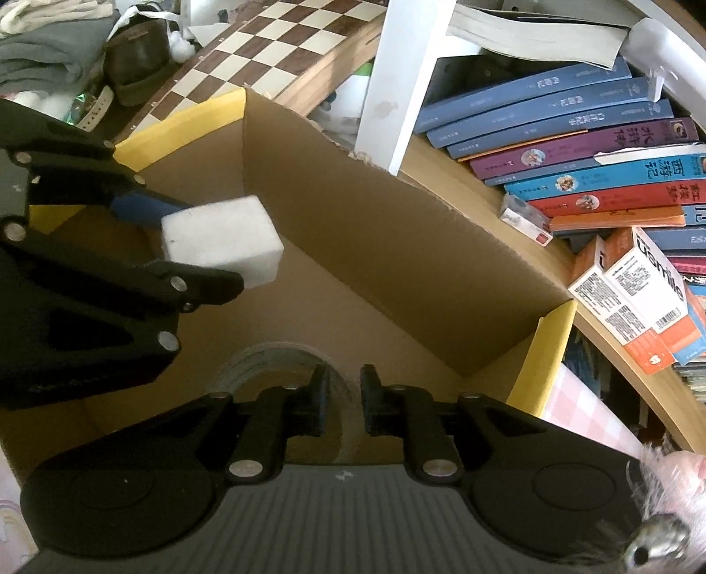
| the white foam block at (223,241)-the spot at pixel (109,137) closer to camera | white foam block at (223,241) |
| measured depth of the spot at pixel (354,159) (cm) | 17 |
| point-to-point distance the spot at pixel (333,228)–the white foam block at (223,241) (cm) | 9 |
| how much farther the spot at pixel (471,65) is than the spot at pixel (416,426) (cm) | 17 |
| the spot at pixel (333,228) depth value (cm) | 22 |
